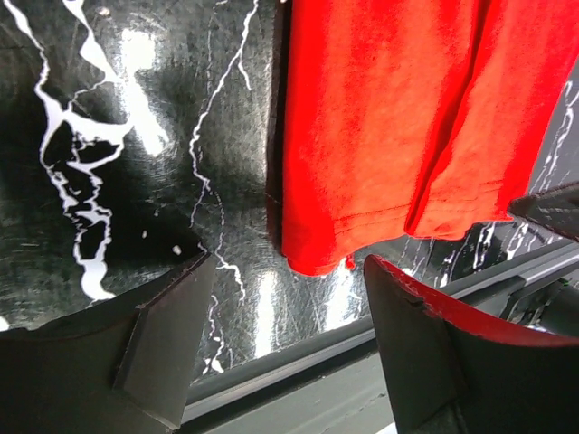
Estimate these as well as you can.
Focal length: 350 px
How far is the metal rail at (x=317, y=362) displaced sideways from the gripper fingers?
right: 20mm

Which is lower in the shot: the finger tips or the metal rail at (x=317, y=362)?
the metal rail at (x=317, y=362)

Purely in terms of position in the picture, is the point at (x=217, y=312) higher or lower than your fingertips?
lower

